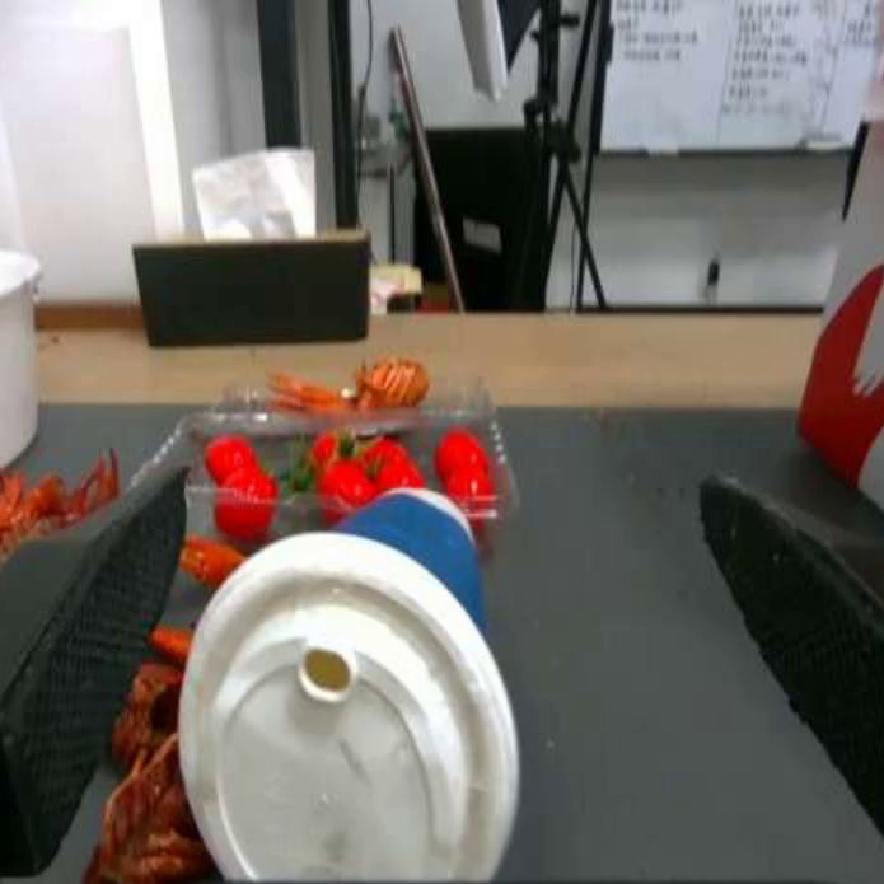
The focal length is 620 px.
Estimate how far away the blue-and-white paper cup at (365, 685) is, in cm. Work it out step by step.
Real size ≈ 8.1 cm
Edge pixels: (182, 685), (504, 685)
Size in the image = 504 - 182 = 322 px
Distance from the camera = focal length × real size / size in the image = 620 × 8.1 / 322 = 15.6 cm
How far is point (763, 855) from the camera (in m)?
0.190
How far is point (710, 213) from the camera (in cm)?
255.0
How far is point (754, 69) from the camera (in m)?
2.194
